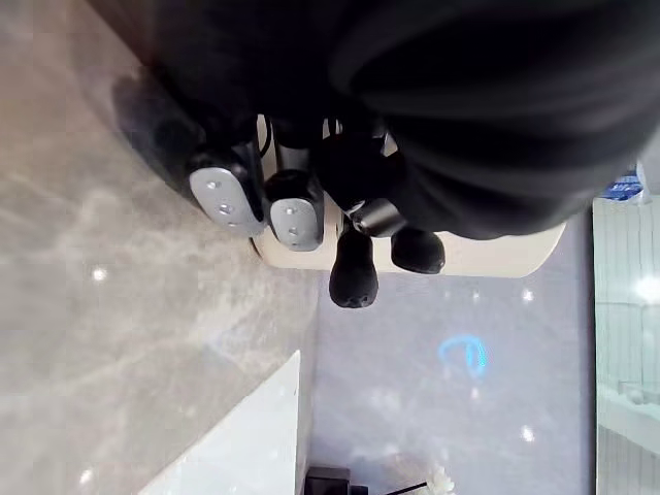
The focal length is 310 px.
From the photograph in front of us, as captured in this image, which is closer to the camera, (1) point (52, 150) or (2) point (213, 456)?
(1) point (52, 150)

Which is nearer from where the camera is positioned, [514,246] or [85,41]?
[85,41]

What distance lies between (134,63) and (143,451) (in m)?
0.096

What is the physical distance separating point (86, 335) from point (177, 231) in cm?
3.7

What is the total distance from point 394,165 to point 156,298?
72 mm

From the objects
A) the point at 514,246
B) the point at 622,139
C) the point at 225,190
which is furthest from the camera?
the point at 514,246

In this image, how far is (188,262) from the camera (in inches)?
3.78

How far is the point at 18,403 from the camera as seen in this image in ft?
0.160

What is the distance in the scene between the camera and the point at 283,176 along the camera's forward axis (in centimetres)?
9.1

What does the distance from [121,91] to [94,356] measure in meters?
0.057

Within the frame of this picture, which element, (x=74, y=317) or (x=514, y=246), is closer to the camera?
(x=74, y=317)

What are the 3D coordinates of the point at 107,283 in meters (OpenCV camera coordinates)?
(-0.050, 0.005, 0.066)

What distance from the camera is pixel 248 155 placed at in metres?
0.089

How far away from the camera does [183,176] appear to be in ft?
0.307

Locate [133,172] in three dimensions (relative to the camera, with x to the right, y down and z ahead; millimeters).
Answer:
(-48, -20, 71)

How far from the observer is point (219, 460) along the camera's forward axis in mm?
121

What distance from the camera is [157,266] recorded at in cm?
8.2

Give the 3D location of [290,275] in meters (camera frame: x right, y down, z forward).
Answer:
(-0.034, 0.012, 0.210)

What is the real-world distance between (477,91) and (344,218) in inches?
3.31

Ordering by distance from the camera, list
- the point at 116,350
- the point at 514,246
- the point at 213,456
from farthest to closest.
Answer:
the point at 514,246, the point at 213,456, the point at 116,350

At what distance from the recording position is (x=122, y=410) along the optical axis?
0.072m

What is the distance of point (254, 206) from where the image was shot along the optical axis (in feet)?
0.328

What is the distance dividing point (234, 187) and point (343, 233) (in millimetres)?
49
